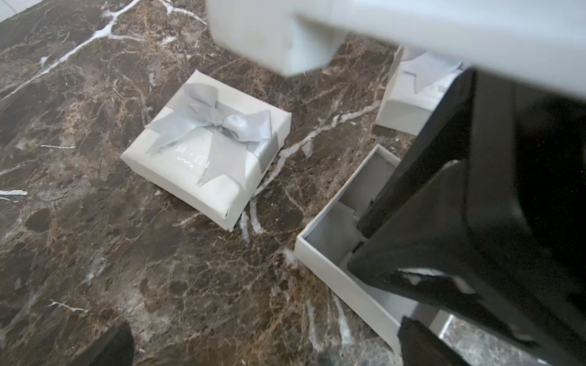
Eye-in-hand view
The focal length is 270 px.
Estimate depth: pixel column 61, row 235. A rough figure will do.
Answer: Depth: 16 cm.
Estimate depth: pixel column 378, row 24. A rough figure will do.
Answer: Depth: 5 cm.
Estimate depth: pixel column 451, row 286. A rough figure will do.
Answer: Depth: 10 cm.
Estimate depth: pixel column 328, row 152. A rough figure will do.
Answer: Depth: 20 cm.
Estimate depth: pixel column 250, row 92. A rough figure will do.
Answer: Depth: 22 cm.
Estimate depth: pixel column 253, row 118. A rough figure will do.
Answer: Depth: 16 cm.
